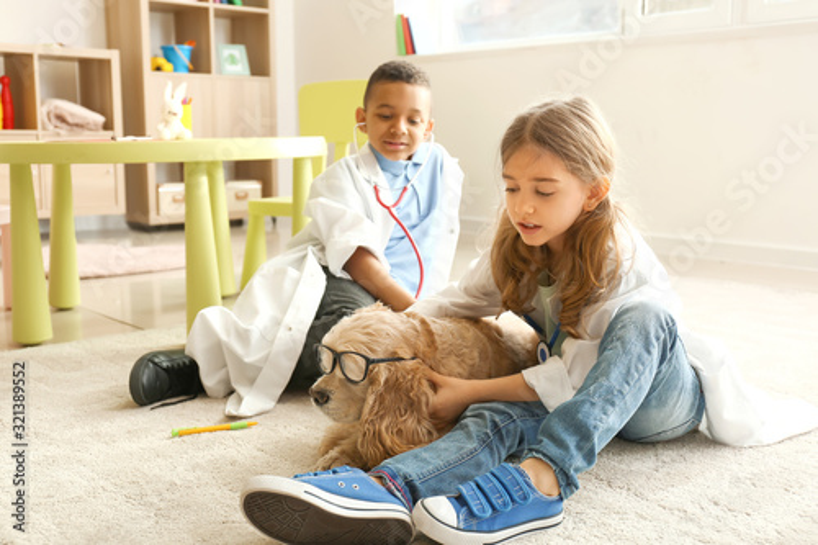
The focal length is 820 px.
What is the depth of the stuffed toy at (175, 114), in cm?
213.7
